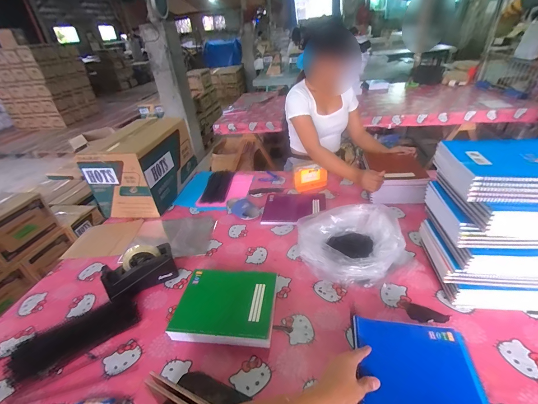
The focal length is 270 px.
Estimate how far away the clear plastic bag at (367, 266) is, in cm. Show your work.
Edge pixels: (297, 245), (405, 245)
True size ≈ 32.3 cm
Size in pixels = 405 - 297 = 108 px
Distance = focal length * true size / size in pixels = 270 * 32.3 / 108 = 80.8 cm
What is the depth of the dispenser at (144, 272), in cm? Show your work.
Edge pixels: (103, 287), (174, 261)
True size ≈ 22.7 cm
Size in pixels = sqrt((174 - 103)^2 + (287 - 261)^2) = 76 px
Distance = focal length * true size / size in pixels = 270 * 22.7 / 76 = 80.6 cm
